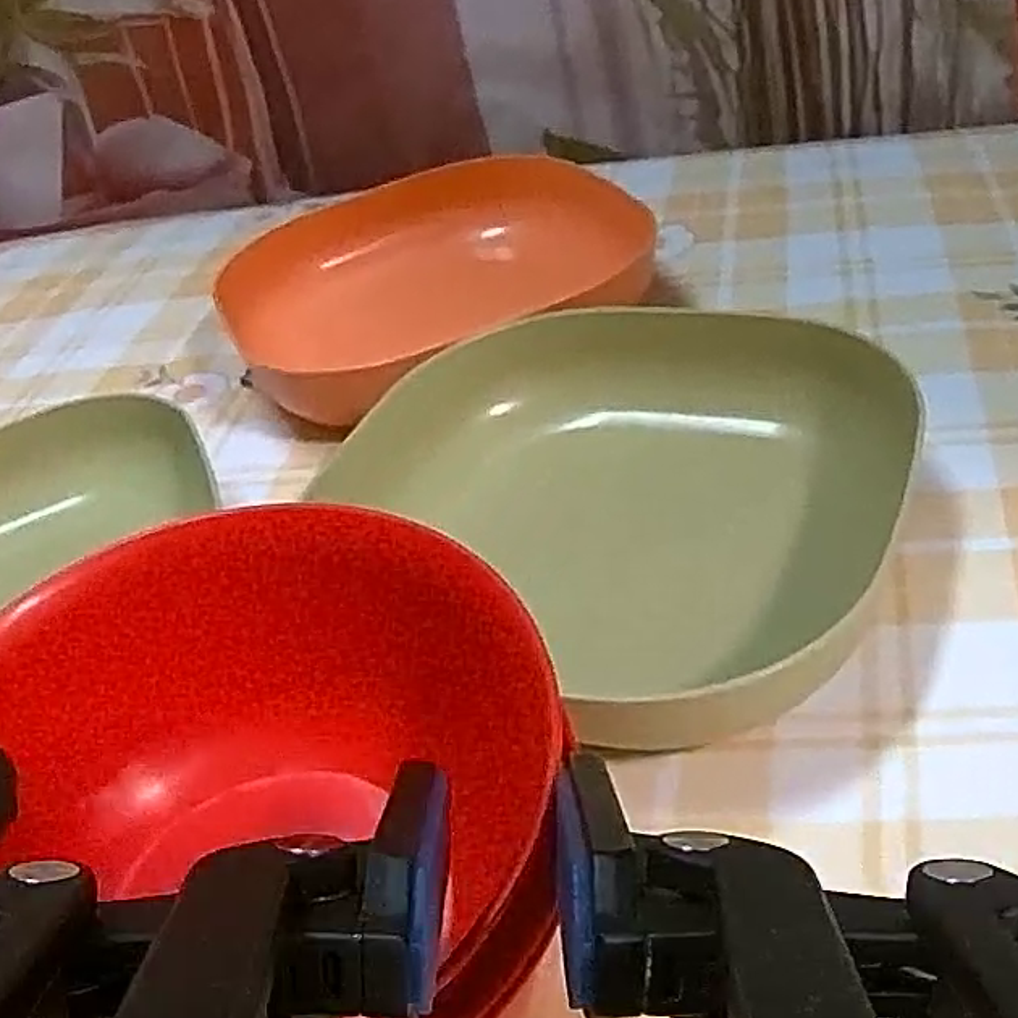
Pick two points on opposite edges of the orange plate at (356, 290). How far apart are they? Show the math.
True size: about 15.0 cm
Opposite edges: (243, 355), (624, 190)
Size in the image = sqrt((624 - 243)^2 + (355 - 190)^2) = 415 px
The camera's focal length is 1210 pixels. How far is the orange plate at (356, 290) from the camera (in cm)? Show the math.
Distance from the camera = focal length * true size / size in the image = 1210 * 15.0 / 415 = 43.7 cm
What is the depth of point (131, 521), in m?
0.37
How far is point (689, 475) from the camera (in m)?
0.33
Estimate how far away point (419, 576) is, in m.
0.20
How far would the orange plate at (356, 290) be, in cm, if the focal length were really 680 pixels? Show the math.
Distance from the camera = focal length * true size / size in the image = 680 * 15.0 / 415 = 24.6 cm
